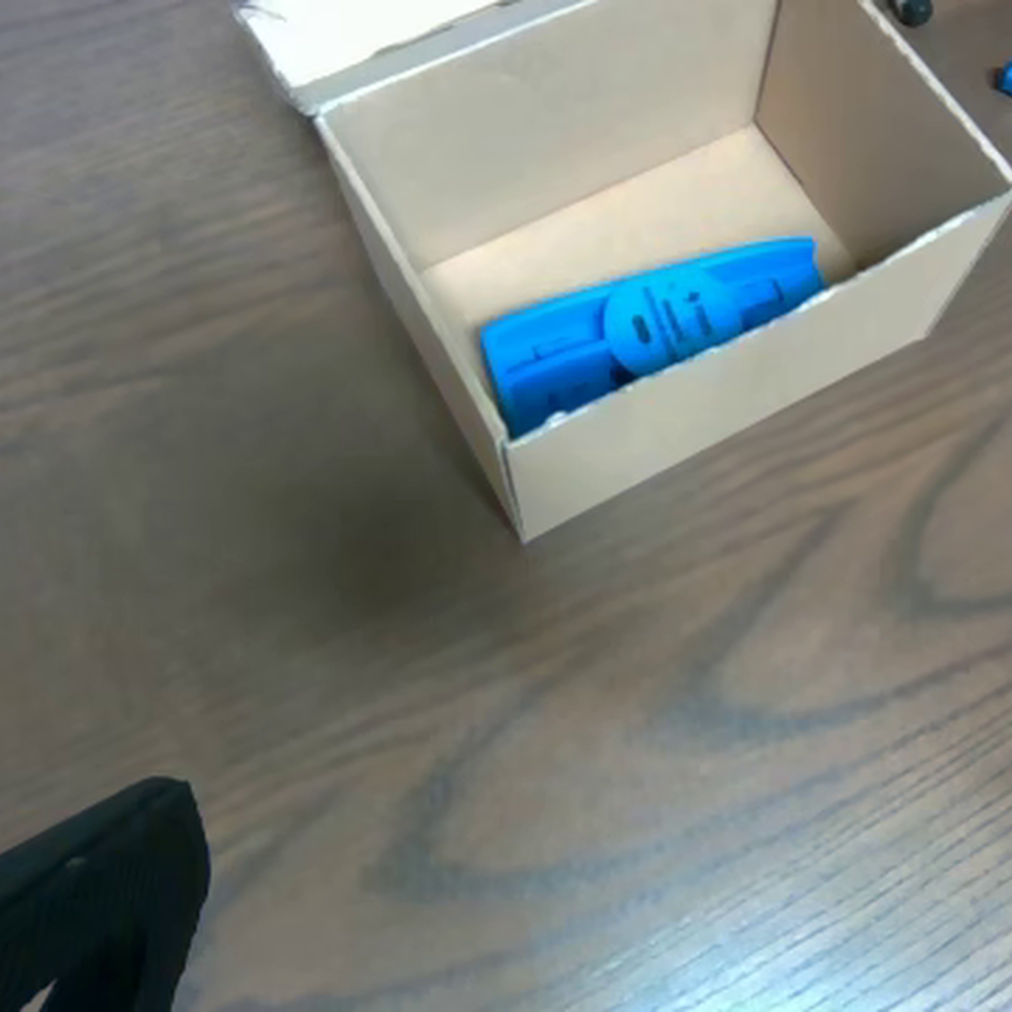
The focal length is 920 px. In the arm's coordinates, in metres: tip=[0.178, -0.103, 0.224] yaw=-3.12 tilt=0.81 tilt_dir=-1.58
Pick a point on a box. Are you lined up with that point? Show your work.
Box: at (574, 141)
Spot straight below the gripper: (590, 843)
Offset right in the image ~ -0.012 m
Offset up in the image ~ 0.266 m
Image right, in the arm's axes = (cos(yaw), sin(yaw)) = (cos(-3.12), sin(-3.12)) = (-1.000, -0.022)
Image up, in the arm's axes = (-sin(yaw), cos(yaw)) = (0.022, -1.000)
Move = offset right * image right + offset up * image up = -0.012 * (-1.000, -0.022) + 0.266 * (0.022, -1.000) = (0.018, -0.266) m
Target = tip + move = (0.178, -0.103) + (0.018, -0.266) = (0.196, -0.369) m
Length of the move = sqrt(0.018**2 + (-0.266)**2) = 0.267 m
Lined up (within 0.02 m)? 0.267 >= 0.02, so no
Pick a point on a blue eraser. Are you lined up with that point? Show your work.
Blue eraser: at (569, 349)
Spot straight below the gripper: (590, 843)
Offset right in the image ~ -0.012 m
Offset up in the image ~ 0.178 m
Image right, in the arm's axes = (cos(yaw), sin(yaw)) = (cos(-3.12), sin(-3.12)) = (-1.000, -0.022)
Image up, in the arm's axes = (-sin(yaw), cos(yaw)) = (0.022, -1.000)
Move = offset right * image right + offset up * image up = -0.012 * (-1.000, -0.022) + 0.178 * (0.022, -1.000) = (0.016, -0.178) m
Target = tip + move = (0.178, -0.103) + (0.016, -0.178) = (0.194, -0.281) m
Length of the move = sqrt(0.016**2 + (-0.178)**2) = 0.179 m
Lined up (within 0.02 m)? 0.179 >= 0.02, so no
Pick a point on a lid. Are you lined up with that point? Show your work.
Lid: at (338, 43)
Spot straight below the gripper: (590, 843)
Offset right in the image ~ -0.121 m
Offset up in the image ~ 0.337 m
Image right, in the arm's axes = (cos(yaw), sin(yaw)) = (cos(-3.12), sin(-3.12)) = (-1.000, -0.022)
Image up, in the arm's axes = (-sin(yaw), cos(yaw)) = (0.022, -1.000)
Move = offset right * image right + offset up * image up = -0.121 * (-1.000, -0.022) + 0.337 * (0.022, -1.000) = (0.128, -0.334) m
Target = tip + move = (0.178, -0.103) + (0.128, -0.334) = (0.306, -0.437) m
Length of the move = sqrt(0.128**2 + (-0.334)**2) = 0.358 m
Lined up (within 0.02 m)? 0.358 >= 0.02, so no
